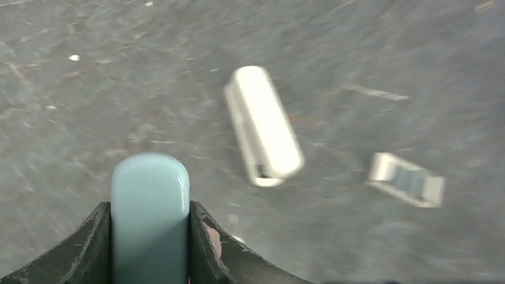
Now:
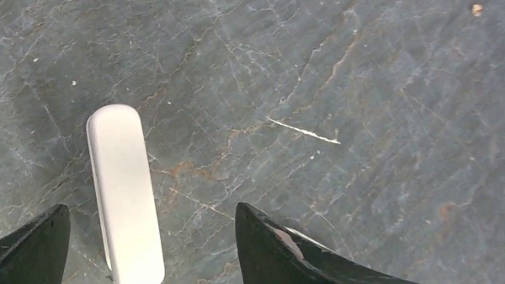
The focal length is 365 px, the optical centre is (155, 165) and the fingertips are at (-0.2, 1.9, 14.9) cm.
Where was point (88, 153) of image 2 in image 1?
[228, 110]
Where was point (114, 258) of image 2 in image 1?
[265, 157]
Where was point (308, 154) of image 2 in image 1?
[384, 107]
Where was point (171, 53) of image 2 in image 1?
[269, 50]
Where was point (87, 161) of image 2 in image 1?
[228, 114]
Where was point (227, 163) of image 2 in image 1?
[324, 114]
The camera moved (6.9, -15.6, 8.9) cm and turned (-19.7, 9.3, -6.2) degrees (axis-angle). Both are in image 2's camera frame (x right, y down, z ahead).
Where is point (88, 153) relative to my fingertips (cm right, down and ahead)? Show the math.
Same point in image 1: (228, 110)
Lens distortion: small
Without the rotation = (228, 110) rotated by (19.7, -9.3, 6.2) degrees = (186, -22)
Shift in y = -22 - 153 = -175 px
Pixels from centre = -22 - 165 = -187 px
Depth = (focal length × move down - pixels from centre × move ahead) / shift = (365 × (-15.6) - (-187) × 8.9) / (-175) = (-5694 - (-1664.3)) / (-175) = -4029.7 / (-175) = 23.0 cm
Right of the camera = (x - centre x) × depth / focal length = (88 - 155) × 23.0 / 365 = -4.2 cm
Down from the camera = (y - centre y) × depth / focal length = (153 - 165) × 23.0 / 365 = -0.8 cm
Offset = (right, down, depth) - fingertips = (-4.2, -0.8, 23.0) - (-0.2, 1.9, 14.9) = (-4.0, -2.7, 8.1) cm
Would closing now pinch that exact spot? no
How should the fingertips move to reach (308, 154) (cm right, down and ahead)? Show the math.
Same point in image 1: (384, 107)
Lens distortion: small
Without the rotation = (384, 107) rotated by (19.7, -9.3, 6.2) degrees = (339, 1)
Shift in y = 1 - 154 = -153 px
Pixels from centre = 1 - 165 = -164 px
Depth = (focal length × move down - pixels from centre × move ahead) / shift = (365 × (-15.6) - (-164) × 8.9) / (-153) = (-5694 - (-1459.6)) / (-153) = -4234.4 / (-153) = 27.7 cm
Right of the camera = (x - centre x) × depth / focal length = (308 - 155) × 27.7 / 365 = 11.6 cm
Down from the camera = (y - centre y) × depth / focal length = (154 - 165) × 27.7 / 365 = -0.8 cm
Offset = (right, down, depth) - fingertips = (11.6, -0.8, 27.7) - (-0.2, 1.9, 14.9) = (11.8, -2.7, 12.8) cm
Would closing now pinch that exact spot? no
